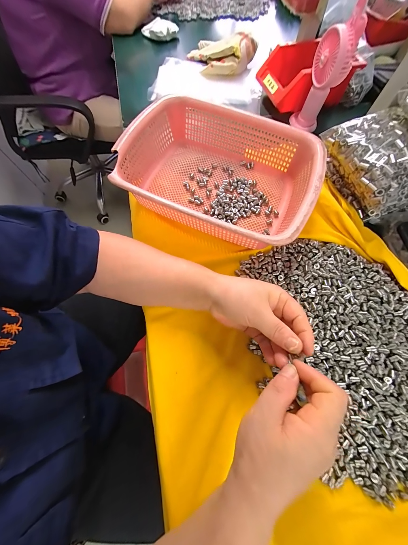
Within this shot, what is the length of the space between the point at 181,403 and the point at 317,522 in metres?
0.182

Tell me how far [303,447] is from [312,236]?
289 mm

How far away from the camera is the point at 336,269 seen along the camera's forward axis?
31.0 centimetres

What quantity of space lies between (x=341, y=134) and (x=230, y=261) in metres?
0.265

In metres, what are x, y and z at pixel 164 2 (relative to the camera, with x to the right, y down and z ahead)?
(-0.141, -0.968, 0.729)

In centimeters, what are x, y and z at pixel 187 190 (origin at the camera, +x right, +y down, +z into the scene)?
(-3.0, -14.7, 36.7)

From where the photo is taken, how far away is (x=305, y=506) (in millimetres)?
221

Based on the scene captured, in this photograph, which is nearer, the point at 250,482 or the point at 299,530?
the point at 250,482

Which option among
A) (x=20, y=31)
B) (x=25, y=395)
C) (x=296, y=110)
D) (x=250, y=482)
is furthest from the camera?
(x=20, y=31)

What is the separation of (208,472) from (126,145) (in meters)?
0.430

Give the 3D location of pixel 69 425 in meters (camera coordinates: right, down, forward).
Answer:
(-0.147, 0.166, 0.222)

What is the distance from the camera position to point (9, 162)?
3.475ft

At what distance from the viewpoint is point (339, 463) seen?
0.748 feet

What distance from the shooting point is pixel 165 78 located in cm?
51.0

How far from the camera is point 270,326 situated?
20.2cm

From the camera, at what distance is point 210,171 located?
383 mm

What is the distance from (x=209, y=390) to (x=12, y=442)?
0.186 meters

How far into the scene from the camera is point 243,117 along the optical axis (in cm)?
33.8

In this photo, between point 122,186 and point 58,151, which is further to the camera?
point 58,151

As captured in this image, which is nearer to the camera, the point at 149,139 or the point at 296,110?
the point at 149,139

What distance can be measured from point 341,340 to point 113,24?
0.995 metres

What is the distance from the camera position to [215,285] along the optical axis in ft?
0.745

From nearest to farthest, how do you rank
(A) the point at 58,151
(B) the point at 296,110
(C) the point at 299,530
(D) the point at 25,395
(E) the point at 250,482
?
(E) the point at 250,482, (D) the point at 25,395, (C) the point at 299,530, (B) the point at 296,110, (A) the point at 58,151
